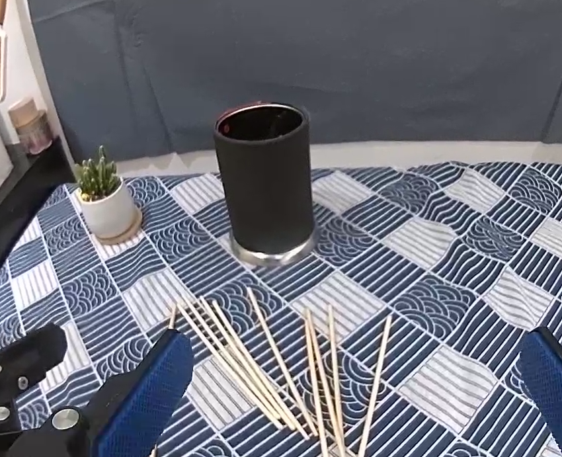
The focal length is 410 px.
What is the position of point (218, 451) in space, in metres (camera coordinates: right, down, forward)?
(-0.062, 0.195, 0.319)

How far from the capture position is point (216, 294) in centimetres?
46.4

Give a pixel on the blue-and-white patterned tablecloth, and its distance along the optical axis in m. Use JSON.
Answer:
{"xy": [518, 256], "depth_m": 0.449}

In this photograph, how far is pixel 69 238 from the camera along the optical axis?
0.575m

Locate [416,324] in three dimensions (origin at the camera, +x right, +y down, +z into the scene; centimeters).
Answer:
(13.9, 10.1, 39.8)

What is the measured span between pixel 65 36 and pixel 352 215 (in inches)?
22.87

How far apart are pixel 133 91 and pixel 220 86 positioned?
16.0 cm

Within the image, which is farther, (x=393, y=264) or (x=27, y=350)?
(x=393, y=264)

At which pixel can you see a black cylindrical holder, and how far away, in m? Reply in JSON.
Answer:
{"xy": [264, 183], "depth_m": 0.427}

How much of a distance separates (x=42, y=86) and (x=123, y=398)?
2.549 feet

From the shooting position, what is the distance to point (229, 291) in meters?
0.465

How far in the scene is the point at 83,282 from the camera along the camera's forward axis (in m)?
0.500

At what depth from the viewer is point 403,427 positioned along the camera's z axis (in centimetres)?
31.4

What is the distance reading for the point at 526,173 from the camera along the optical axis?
54.4cm

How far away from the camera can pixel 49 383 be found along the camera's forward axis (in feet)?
1.249

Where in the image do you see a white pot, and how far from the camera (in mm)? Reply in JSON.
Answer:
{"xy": [108, 205], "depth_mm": 515}

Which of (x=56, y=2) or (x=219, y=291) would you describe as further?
(x=56, y=2)

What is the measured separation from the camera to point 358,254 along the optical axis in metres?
0.487

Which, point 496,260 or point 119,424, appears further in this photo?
point 496,260

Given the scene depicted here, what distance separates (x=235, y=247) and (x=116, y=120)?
1.219ft
